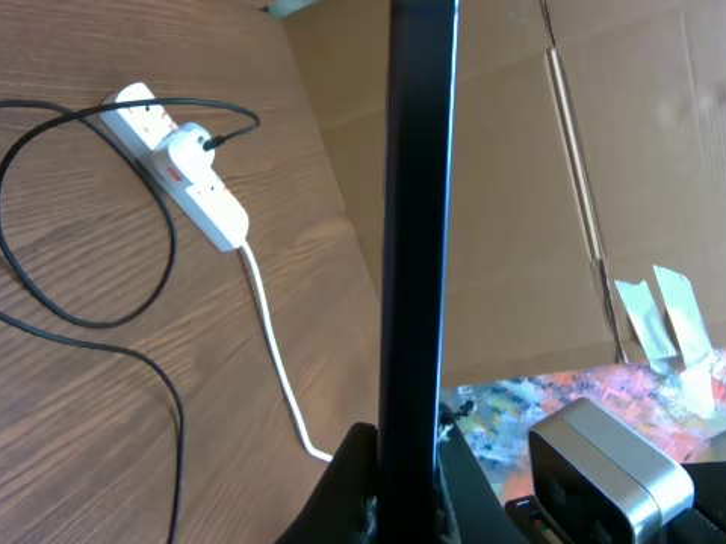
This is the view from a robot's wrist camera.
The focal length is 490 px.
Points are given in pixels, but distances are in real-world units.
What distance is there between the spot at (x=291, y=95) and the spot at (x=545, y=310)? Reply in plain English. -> In the real scene, the spot at (x=291, y=95) and the spot at (x=545, y=310) are separated by 0.632 metres, point to point.
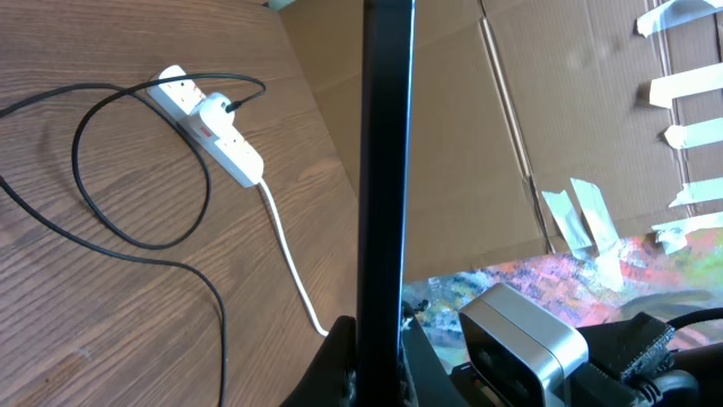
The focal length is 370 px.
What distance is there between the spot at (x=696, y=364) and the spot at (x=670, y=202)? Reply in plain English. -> In the real scene, the spot at (x=696, y=364) and the spot at (x=670, y=202) are separated by 0.907 metres, point to point.
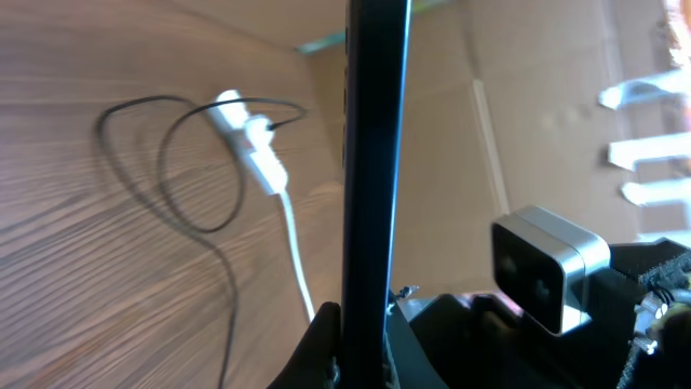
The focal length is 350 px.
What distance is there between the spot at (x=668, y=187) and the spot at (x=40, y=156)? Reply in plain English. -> In the real scene, the spot at (x=668, y=187) and the spot at (x=40, y=156) are separated by 1.224 metres, point to point.
